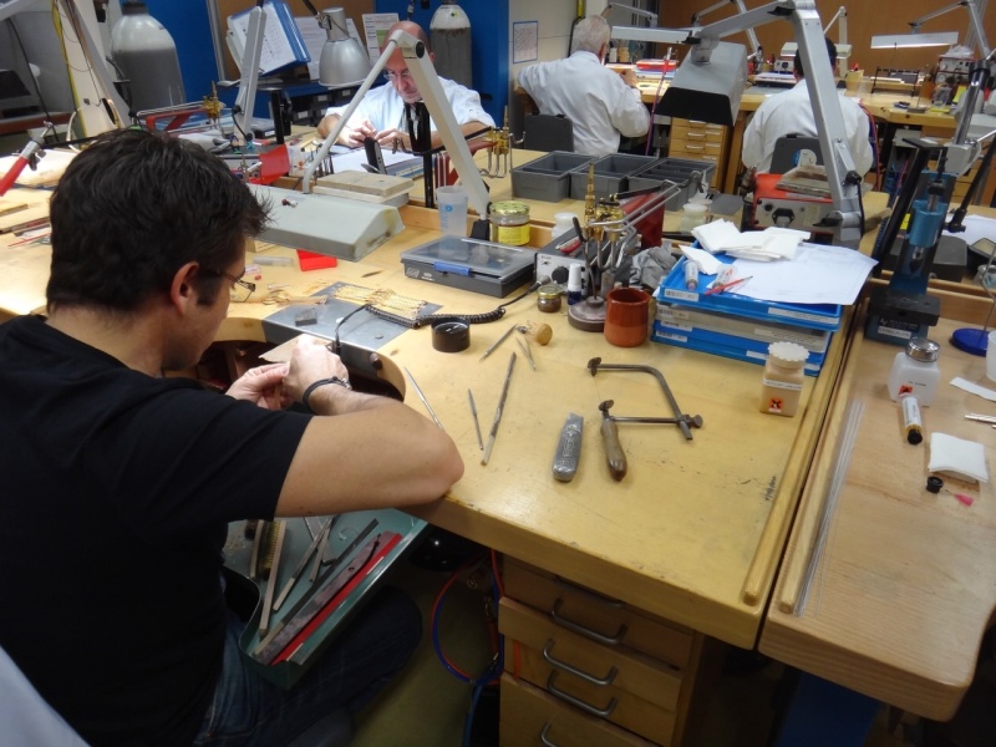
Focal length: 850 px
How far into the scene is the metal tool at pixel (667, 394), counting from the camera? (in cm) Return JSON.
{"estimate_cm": 123}
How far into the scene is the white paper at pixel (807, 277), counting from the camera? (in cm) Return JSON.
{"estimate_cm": 135}
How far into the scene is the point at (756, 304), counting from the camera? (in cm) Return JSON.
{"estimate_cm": 128}
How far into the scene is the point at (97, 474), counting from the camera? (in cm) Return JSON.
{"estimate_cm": 87}
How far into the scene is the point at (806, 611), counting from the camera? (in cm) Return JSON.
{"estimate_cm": 90}
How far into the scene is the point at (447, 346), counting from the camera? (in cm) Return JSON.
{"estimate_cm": 134}
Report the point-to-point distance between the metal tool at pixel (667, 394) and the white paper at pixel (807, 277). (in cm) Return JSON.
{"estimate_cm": 33}
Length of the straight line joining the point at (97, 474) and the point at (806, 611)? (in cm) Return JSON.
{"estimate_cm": 76}
